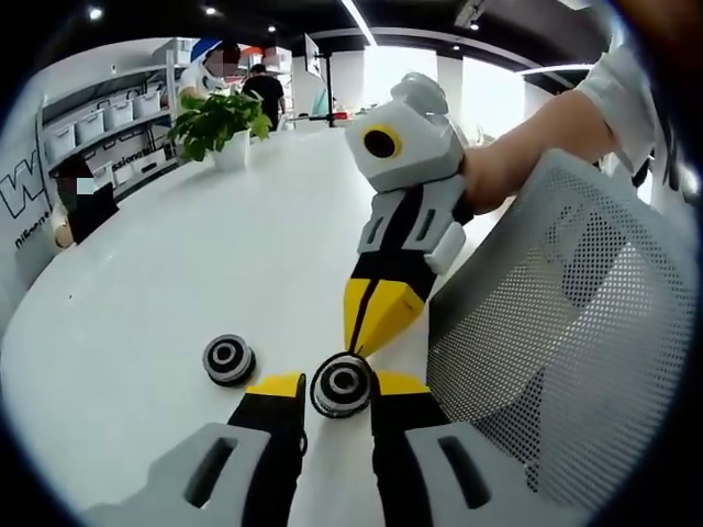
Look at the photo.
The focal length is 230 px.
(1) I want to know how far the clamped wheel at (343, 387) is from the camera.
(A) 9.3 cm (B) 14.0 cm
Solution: B
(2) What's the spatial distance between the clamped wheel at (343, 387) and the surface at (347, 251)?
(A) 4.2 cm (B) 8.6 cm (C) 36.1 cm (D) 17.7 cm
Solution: D
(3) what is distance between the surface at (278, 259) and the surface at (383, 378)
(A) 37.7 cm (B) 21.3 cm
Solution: B
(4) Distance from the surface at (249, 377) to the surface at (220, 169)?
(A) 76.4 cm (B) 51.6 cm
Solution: A
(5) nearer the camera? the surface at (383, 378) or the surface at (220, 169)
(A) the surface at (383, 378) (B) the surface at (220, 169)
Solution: A
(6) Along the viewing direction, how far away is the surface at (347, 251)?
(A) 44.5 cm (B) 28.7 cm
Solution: B
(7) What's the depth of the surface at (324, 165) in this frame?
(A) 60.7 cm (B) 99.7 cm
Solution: A
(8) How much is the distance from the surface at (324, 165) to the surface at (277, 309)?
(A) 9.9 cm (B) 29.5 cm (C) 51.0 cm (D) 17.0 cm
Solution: C
